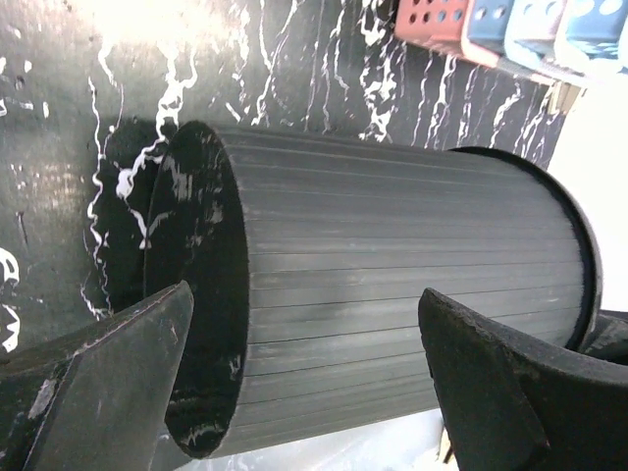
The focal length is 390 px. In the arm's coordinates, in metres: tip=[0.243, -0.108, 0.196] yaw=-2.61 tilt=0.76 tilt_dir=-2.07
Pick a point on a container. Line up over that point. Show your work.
Container: pixel (392, 255)
Spot straight below the gripper: (156, 177)
Gap right in the image ≈ 0.067 m
Gap up in the image ≈ -0.016 m
Image right, in the arm's axes = (cos(yaw), sin(yaw)) = (cos(-2.61), sin(-2.61)) = (-0.862, -0.507)
Image up, in the arm's axes = (-sin(yaw), cos(yaw)) = (0.507, -0.862)
Move = gap right × image right + gap up × image up = 0.067 × (-0.862, -0.507) + (-0.016) × (0.507, -0.862) = (-0.066, -0.020) m
New position = tip + move = (0.243, -0.108) + (-0.066, -0.020) = (0.177, -0.128) m
Length of the move = √((-0.066)² + (-0.020)²) = 0.069 m
Lined up to begin with (within 0.02 m)? 0.069 ≥ 0.02, so no
